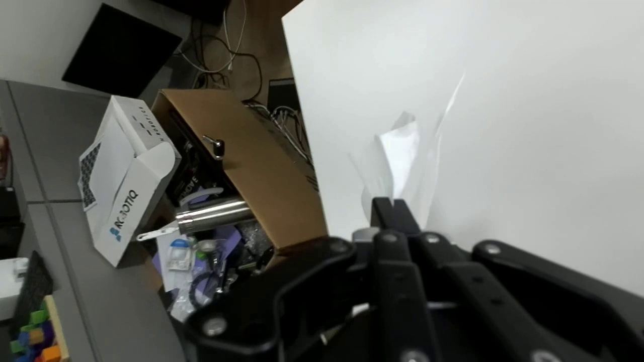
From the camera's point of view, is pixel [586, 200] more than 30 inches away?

No.

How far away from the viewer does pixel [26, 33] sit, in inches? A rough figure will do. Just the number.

60

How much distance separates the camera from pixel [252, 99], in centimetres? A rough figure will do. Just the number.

172

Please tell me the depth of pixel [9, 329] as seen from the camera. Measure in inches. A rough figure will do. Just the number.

48

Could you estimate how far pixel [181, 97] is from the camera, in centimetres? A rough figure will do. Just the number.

125

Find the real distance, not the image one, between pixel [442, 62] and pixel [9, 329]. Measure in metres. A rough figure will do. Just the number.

1.56

